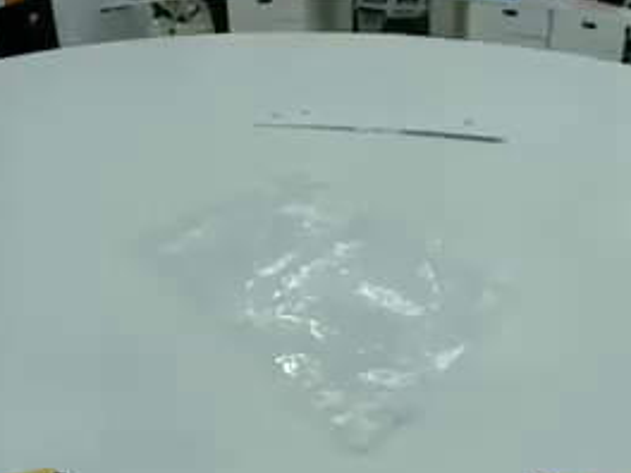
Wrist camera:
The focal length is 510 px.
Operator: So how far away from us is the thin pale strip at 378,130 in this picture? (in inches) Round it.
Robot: approx. 22 in
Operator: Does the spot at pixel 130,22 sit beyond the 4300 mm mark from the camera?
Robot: no
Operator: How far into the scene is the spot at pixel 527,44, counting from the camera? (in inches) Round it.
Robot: approx. 82 in
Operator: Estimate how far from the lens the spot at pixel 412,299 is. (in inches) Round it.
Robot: approx. 12 in
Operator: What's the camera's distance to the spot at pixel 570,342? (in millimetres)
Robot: approx. 274 mm
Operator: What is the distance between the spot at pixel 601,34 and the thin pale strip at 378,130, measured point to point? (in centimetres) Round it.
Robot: approx. 210 cm
